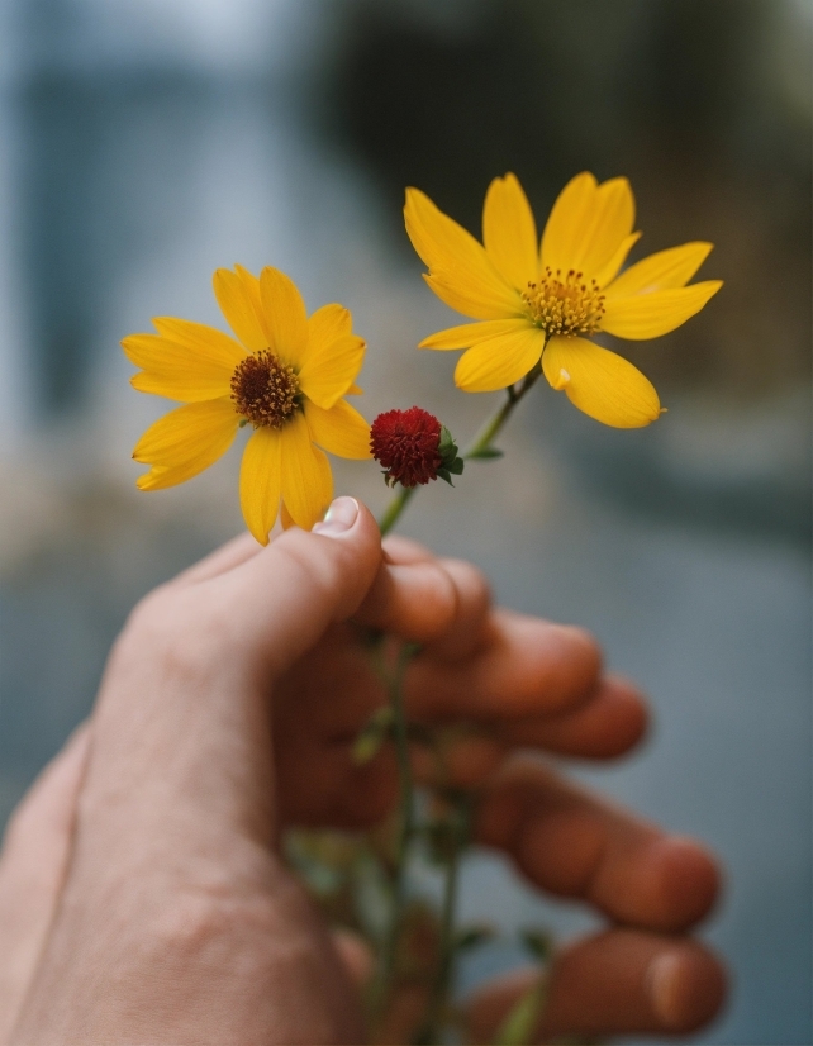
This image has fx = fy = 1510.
[request] Let's figure out how wide the yellow petal at x=457, y=258 is. Answer in mm. Answer in JSON.
[reply] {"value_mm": 11}
[request] What's the minimum gripper opening that fits around the yellow flower at x=556, y=294? Answer in mm. Answer in JSON.
[reply] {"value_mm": 50}
[request] What distance is the yellow petal at x=457, y=258 from the camera at? Answer in mm. Answer in JSON.
[reply] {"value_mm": 265}
[request] What is the Euclidean distance between the yellow flower at x=556, y=294 and the yellow petal at x=457, y=258? Answer in mm. Answer in JSON.
[reply] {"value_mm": 19}
[request] What's the overall length of the yellow petal at x=457, y=258? Answer in mm. Answer in JSON.
[reply] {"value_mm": 28}
